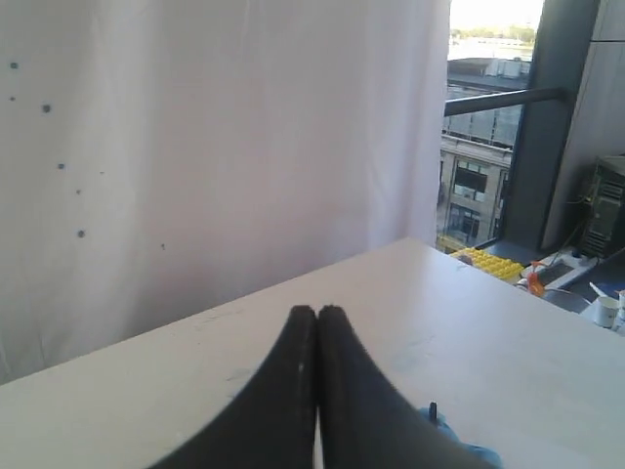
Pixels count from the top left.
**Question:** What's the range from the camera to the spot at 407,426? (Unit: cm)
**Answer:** about 7 centimeters

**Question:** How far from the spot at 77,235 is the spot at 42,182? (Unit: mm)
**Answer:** about 93 millimeters

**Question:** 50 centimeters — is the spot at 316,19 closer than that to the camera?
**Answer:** no

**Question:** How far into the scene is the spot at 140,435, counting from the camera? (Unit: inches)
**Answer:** about 21 inches

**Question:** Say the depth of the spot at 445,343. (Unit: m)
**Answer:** about 0.69 meters

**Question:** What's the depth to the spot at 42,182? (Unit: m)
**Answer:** about 0.65 meters

